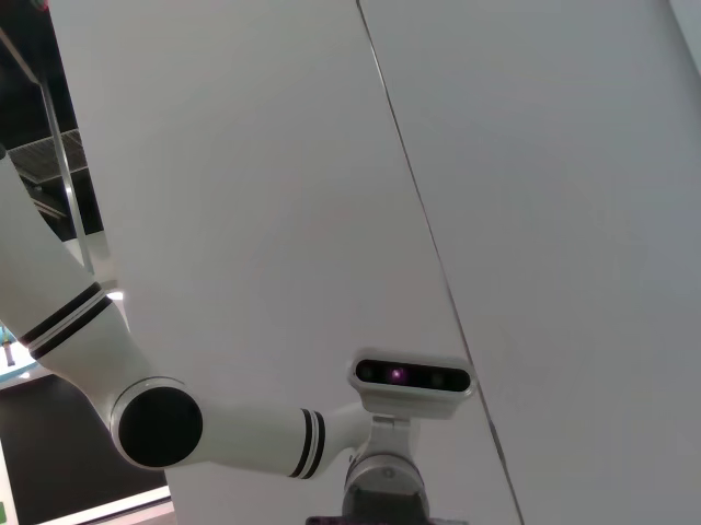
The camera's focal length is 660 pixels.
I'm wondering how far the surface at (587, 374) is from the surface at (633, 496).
Roughly 5.5 in
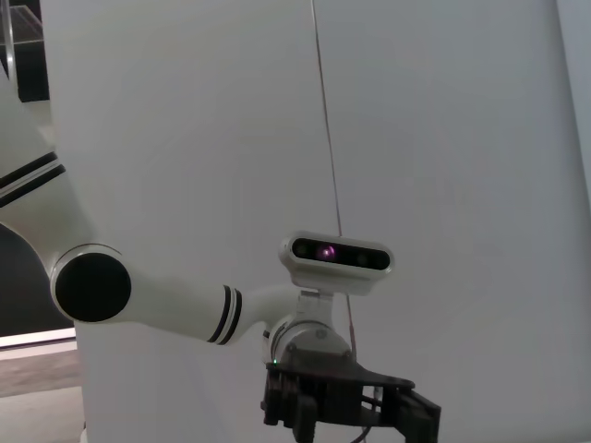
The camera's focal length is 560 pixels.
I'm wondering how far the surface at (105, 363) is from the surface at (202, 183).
Roughly 11.0 in
